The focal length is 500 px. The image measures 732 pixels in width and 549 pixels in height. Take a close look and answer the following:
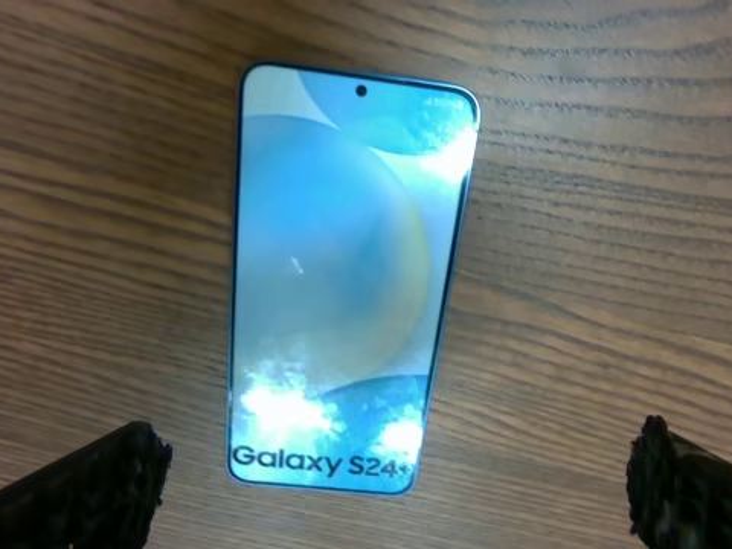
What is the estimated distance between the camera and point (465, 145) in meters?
0.155

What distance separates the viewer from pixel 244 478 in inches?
7.89

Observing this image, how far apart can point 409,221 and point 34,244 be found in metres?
0.131

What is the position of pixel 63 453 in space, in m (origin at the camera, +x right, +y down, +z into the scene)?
(-0.122, 0.073, 0.208)

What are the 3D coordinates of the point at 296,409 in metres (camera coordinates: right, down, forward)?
(-0.026, 0.051, 0.189)

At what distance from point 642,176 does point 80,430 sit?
235 millimetres

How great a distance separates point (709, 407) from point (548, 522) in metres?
0.086

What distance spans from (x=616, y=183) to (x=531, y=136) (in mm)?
36

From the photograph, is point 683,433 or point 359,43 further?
point 683,433

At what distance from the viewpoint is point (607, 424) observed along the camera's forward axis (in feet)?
0.655

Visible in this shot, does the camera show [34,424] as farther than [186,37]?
Yes

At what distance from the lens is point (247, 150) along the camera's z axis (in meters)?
0.159

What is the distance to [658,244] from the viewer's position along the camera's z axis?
0.175 metres

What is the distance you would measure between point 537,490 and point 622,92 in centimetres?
16.4

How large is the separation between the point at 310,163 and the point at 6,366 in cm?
14.2

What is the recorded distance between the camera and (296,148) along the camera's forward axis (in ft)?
0.519

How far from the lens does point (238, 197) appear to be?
0.538 ft

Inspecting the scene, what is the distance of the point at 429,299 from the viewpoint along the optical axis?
0.566 ft

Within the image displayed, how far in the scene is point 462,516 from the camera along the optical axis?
21.6cm

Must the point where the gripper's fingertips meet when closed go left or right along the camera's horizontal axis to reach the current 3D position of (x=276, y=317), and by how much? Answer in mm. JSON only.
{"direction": "left", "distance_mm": 37}

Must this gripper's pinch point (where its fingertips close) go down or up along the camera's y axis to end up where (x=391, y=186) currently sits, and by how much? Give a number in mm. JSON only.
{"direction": "up", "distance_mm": 62}

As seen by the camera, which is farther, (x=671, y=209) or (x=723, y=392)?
(x=723, y=392)

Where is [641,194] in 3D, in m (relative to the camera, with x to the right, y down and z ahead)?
(0.098, -0.029, 0.169)

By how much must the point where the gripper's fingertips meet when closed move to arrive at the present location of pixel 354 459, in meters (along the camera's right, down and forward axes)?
(-0.011, 0.039, 0.101)

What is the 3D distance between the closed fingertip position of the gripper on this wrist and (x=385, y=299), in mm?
82
